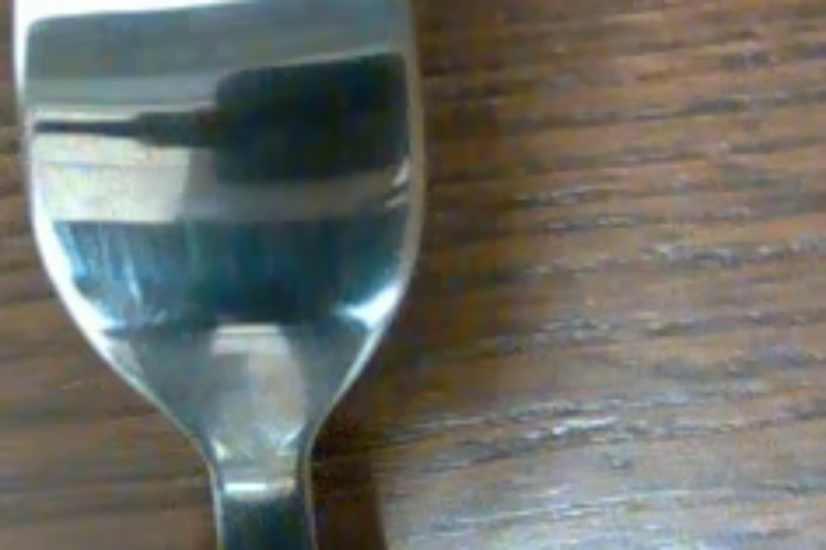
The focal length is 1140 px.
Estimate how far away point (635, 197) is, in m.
0.091
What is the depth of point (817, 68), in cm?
9.0
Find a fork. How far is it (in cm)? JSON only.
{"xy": [215, 36], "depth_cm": 7.9}
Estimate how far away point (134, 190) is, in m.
0.078
